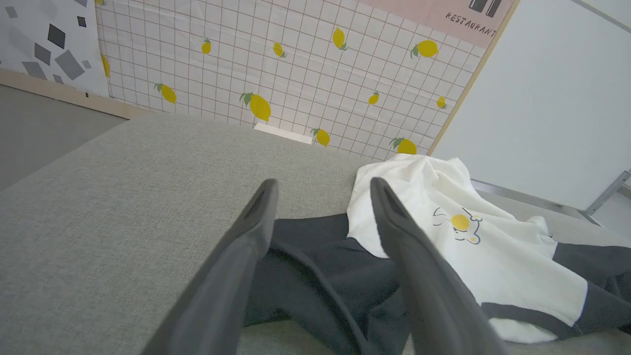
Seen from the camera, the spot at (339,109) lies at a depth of 0.899 meters.
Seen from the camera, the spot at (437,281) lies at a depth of 0.074 meters.
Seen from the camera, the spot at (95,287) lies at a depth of 0.163 meters.
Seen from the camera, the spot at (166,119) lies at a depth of 0.390 meters.
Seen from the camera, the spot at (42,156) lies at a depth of 0.720 meters.
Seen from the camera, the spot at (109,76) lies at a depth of 0.882 meters.
